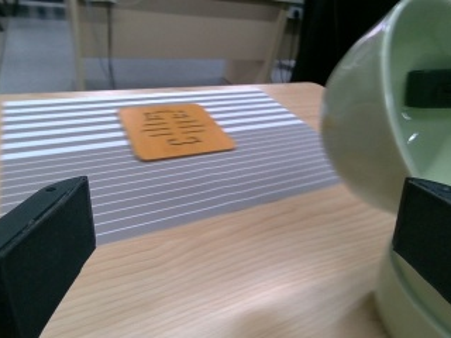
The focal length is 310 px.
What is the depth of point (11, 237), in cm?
5.6
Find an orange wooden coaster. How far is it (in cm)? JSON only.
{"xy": [172, 130], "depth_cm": 43.9}
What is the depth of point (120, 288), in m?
0.241
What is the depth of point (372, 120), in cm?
15.3
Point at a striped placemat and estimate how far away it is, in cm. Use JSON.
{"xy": [65, 141], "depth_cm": 38.4}
